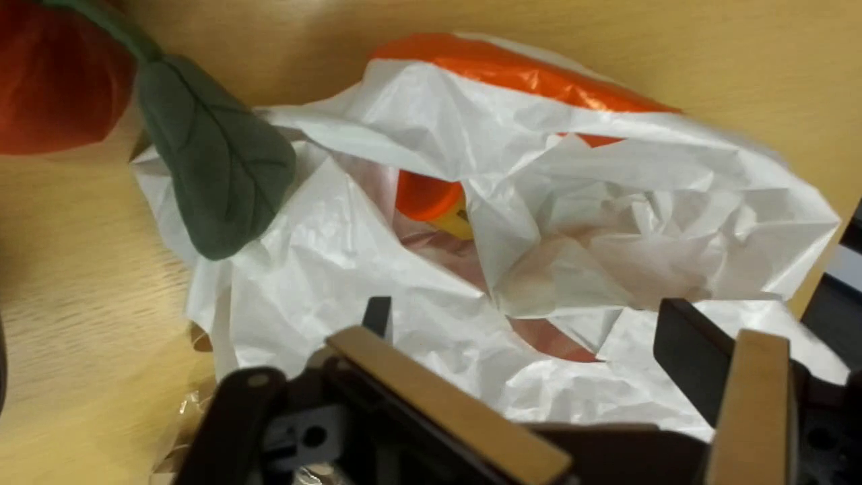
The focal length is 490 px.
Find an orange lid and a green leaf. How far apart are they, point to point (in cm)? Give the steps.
Orange lid: pixel (426, 197), depth ≈ 29.2 cm
Green leaf: pixel (225, 152), depth ≈ 20.3 cm
Gap across the image ≈ 8.2 cm
Depth gap = 29.2 - 20.3 = 8.9 cm
Distance = sqrt(gap across the image^2 + depth gap^2) = sqrt(8.2^2 + 8.9^2) = 12.1 cm
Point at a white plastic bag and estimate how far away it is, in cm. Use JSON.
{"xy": [633, 207], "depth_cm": 29.4}
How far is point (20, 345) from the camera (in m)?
0.275
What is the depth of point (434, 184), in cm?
29.1
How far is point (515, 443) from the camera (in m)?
0.079
